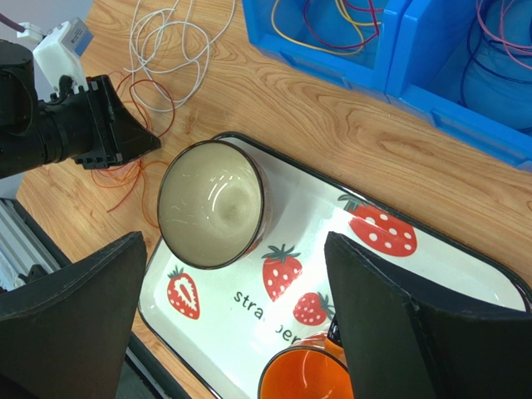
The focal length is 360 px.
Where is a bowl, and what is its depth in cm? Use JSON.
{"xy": [214, 211], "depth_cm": 41.3}
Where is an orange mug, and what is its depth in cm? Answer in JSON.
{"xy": [305, 373], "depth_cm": 34.3}
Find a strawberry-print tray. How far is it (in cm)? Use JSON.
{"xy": [229, 313], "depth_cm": 40.6}
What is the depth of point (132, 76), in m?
0.539
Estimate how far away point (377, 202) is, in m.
0.326
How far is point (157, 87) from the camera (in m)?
0.509
